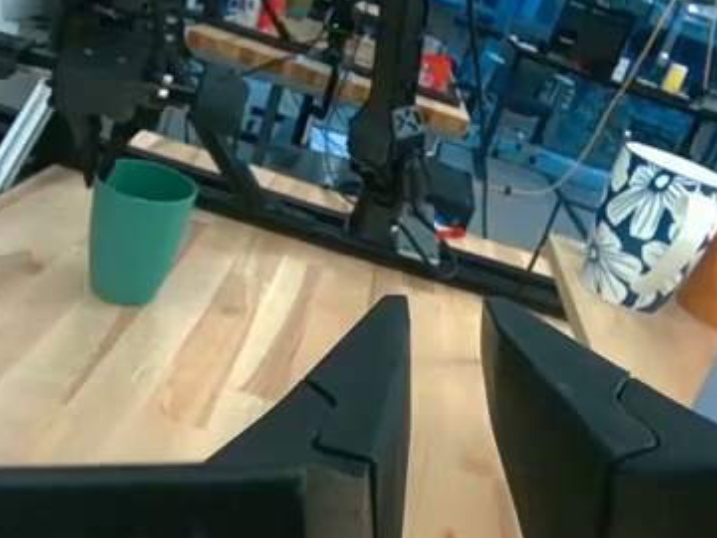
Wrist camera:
Operator: Would the gripper, opening to 10 centimetres, be too small for the dark green cup? Return a boolean.
Robot: False
Operator: Holding the camera still, in which sideways direction must the dark green cup be moved to be centred in the image?
Robot: right
